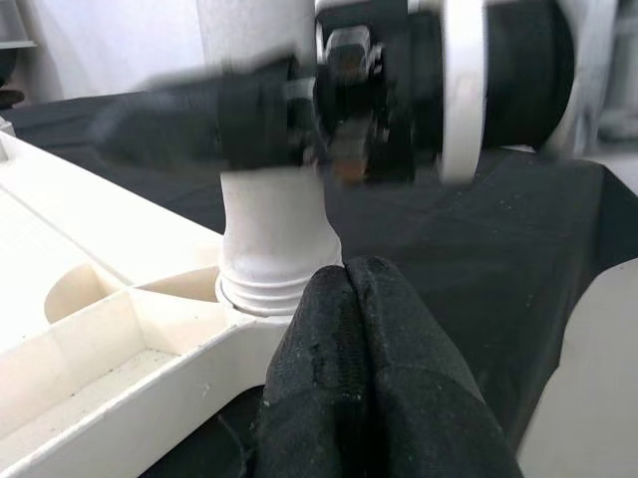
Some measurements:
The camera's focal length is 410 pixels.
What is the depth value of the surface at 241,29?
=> Somewhere near 11.4 cm.
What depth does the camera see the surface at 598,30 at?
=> Approximately 9.9 cm.
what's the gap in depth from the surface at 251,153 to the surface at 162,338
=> Estimated 8.0 cm.
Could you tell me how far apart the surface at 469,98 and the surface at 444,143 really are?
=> It comes to 1.3 cm.
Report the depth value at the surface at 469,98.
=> Maybe 10.4 cm.
